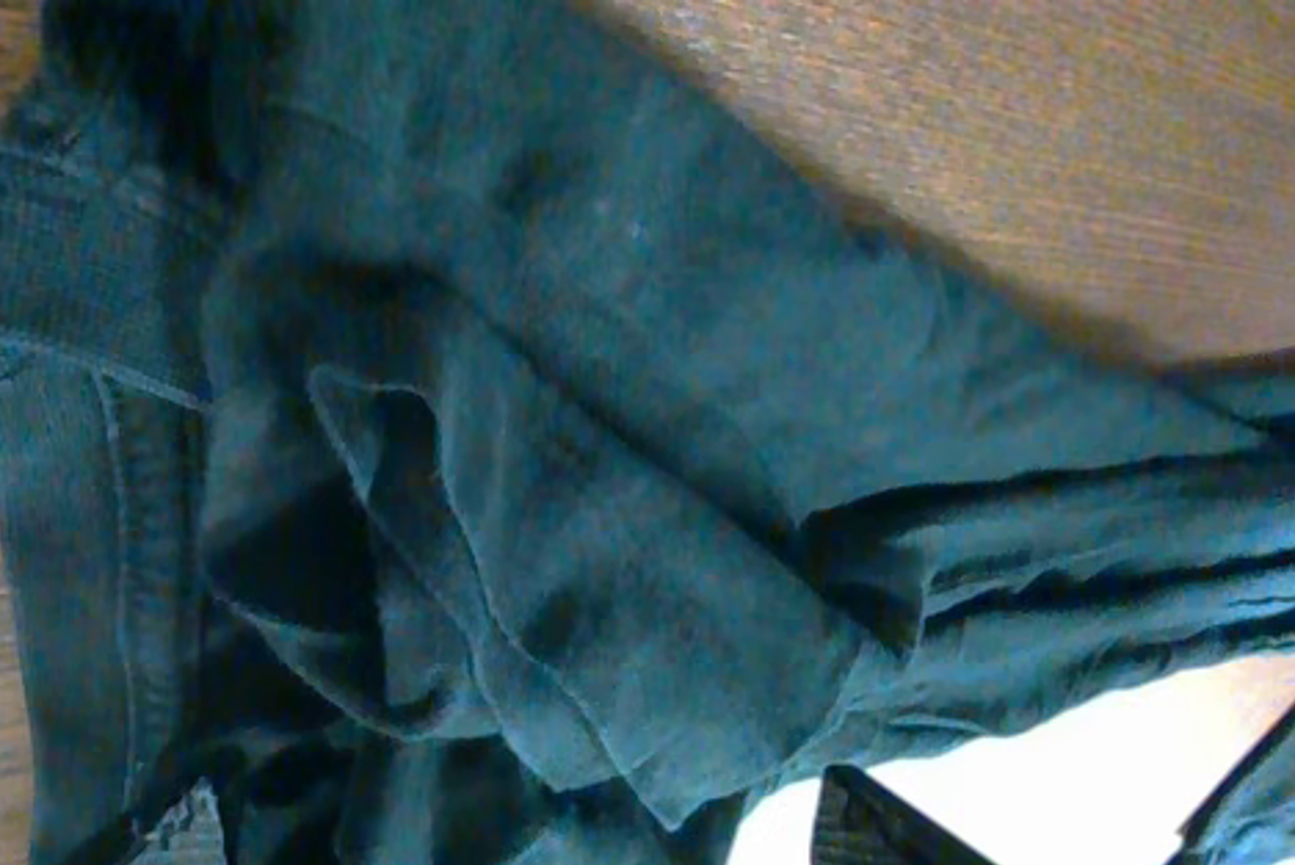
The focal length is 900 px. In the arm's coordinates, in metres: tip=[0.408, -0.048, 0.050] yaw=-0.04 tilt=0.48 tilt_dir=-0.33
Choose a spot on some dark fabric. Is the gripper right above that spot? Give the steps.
Dark fabric: at (572, 507)
Going straight down, the gripper lands at: (408, 629)
Gap right in the image ≈ 0.030 m
Gap up in the image ≈ 0.006 m
Image right, in the arm's axes = (cos(yaw), sin(yaw)) = (cos(-0.04), sin(-0.04)) = (0.999, -0.040)
Image up, in the arm's axes = (-sin(yaw), cos(yaw)) = (0.040, 0.999)
Move = gap right × image right + gap up × image up = 0.030 × (0.999, -0.040) + 0.006 × (0.040, 0.999) = (0.030, 0.005) m
New position = tip + move = (0.408, -0.048) + (0.030, 0.005) = (0.438, -0.043) m
Length of the move = √(0.030² + 0.005²) = 0.030 m
Lined up (within 0.02 m)? 0.030 ≥ 0.02, so no
